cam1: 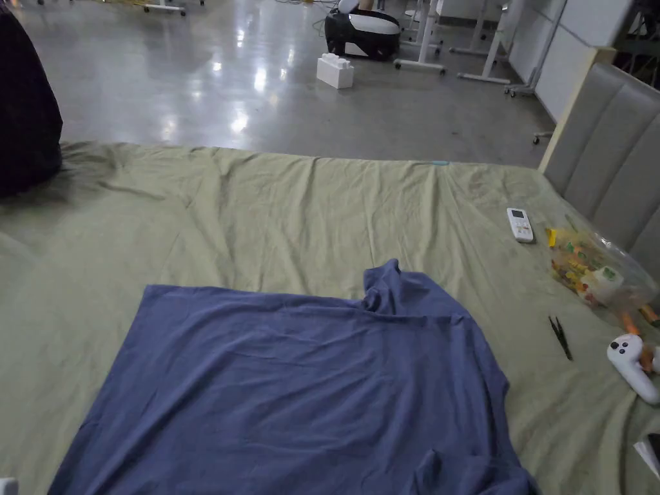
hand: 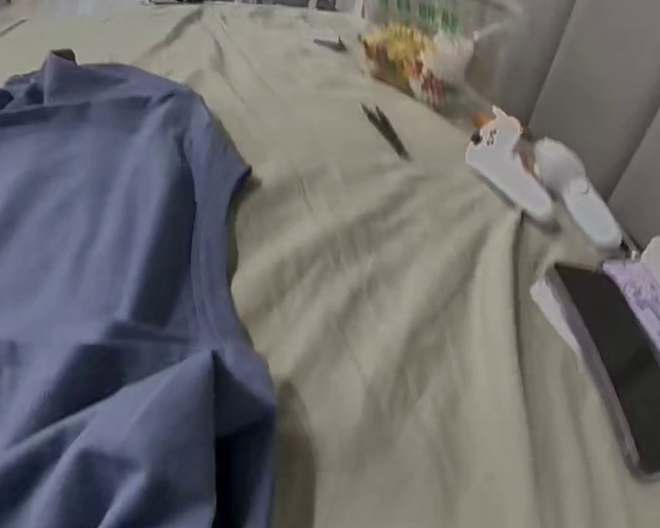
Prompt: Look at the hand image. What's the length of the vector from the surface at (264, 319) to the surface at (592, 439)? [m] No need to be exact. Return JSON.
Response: {"value_m": 0.20}

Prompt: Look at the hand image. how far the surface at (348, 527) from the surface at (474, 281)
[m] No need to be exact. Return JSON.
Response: {"value_m": 0.19}

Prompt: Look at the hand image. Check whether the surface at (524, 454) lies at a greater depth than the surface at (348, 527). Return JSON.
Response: {"value": true}

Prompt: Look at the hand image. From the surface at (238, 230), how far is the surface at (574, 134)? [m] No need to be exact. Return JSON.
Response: {"value_m": 0.44}

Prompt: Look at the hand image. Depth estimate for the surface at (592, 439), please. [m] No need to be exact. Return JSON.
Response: {"value_m": 0.22}

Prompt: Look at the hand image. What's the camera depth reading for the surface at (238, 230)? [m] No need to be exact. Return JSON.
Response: {"value_m": 0.27}

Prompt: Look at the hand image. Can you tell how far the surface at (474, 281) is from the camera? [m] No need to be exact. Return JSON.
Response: {"value_m": 0.29}

